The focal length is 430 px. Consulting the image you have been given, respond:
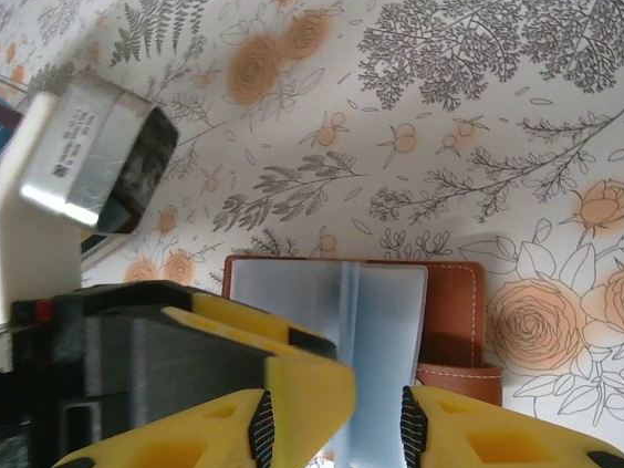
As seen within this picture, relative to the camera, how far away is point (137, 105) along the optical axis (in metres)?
0.13

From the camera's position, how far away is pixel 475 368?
171 mm

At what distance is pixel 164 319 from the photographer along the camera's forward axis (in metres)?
0.11

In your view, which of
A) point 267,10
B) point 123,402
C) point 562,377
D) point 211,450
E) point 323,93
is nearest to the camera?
point 211,450

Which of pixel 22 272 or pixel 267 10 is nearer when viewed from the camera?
pixel 22 272

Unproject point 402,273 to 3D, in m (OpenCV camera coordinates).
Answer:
(0.040, 0.018, 0.188)

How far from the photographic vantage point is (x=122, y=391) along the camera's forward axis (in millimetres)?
109

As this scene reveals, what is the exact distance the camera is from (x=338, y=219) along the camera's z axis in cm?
23.4

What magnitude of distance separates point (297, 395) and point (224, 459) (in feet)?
0.18

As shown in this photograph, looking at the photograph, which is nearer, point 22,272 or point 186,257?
point 22,272

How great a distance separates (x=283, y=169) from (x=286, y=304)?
3.19 inches

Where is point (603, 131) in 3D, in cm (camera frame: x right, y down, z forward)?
(11.9, -4.2, 17.0)

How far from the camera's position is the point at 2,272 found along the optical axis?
0.12 m

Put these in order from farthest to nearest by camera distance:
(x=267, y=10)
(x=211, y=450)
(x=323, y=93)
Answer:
(x=267, y=10), (x=323, y=93), (x=211, y=450)

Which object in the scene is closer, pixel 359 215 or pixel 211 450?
pixel 211 450

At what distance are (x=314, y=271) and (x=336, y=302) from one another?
0.067 ft

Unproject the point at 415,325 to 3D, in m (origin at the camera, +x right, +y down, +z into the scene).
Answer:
(0.044, 0.039, 0.182)

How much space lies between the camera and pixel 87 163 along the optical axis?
0.422 feet

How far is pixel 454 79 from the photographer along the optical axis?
0.21 metres

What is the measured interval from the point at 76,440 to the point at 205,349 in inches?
1.61

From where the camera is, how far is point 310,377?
0.12 m

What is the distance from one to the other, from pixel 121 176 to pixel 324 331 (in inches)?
4.84

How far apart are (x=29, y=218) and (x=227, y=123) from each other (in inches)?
6.88
